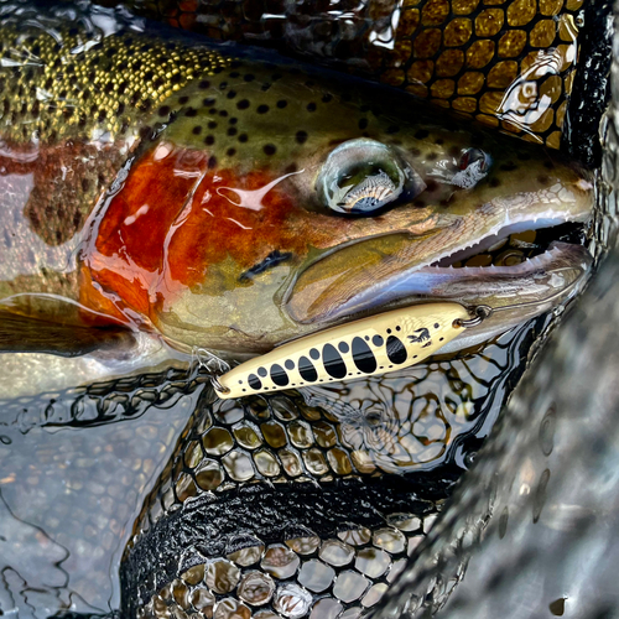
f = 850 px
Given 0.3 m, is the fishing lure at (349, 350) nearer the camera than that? Yep
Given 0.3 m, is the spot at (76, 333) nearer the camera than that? Yep
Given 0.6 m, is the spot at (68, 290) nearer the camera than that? Yep
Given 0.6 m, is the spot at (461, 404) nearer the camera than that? Yep
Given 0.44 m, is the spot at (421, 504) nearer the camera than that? Yep
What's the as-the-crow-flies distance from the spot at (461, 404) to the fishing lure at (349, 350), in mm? 49 mm
